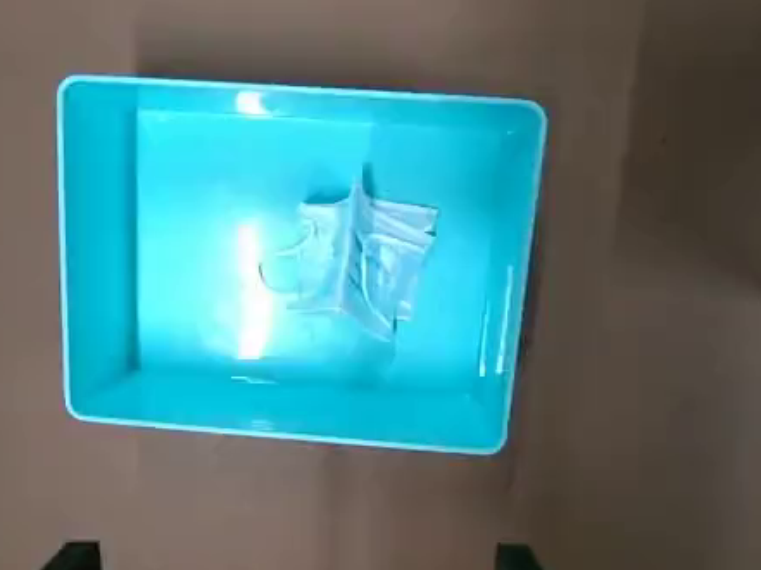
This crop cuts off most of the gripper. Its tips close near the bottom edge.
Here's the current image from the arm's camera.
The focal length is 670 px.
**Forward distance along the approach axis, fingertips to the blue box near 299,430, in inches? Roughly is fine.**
13 inches.

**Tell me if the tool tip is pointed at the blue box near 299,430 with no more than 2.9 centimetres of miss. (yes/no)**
No.

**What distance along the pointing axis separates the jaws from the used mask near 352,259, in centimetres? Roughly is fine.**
39 centimetres.

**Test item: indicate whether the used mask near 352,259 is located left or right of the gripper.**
Right.

